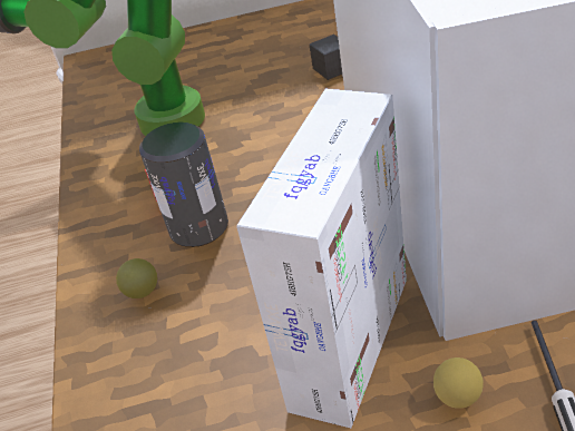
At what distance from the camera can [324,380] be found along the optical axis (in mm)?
555

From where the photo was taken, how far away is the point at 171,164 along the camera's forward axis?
2.326 ft

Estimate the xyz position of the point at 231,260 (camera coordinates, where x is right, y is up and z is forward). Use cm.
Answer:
(-5.8, -4.6, 76.2)

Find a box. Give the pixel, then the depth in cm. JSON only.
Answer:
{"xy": [329, 253], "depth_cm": 47.6}

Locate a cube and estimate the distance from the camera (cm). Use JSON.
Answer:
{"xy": [327, 57], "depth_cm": 98.4}

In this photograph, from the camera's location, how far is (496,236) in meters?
0.56

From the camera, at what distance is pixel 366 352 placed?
59.7cm

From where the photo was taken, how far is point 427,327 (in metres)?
0.65

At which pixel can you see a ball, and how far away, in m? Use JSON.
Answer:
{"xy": [136, 278], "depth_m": 0.714}

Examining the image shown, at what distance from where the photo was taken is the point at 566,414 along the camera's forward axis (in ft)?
1.79

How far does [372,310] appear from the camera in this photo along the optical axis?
0.60m

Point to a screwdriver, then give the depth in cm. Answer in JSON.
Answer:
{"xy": [574, 427], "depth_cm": 53.6}

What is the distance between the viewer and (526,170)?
1.727 ft
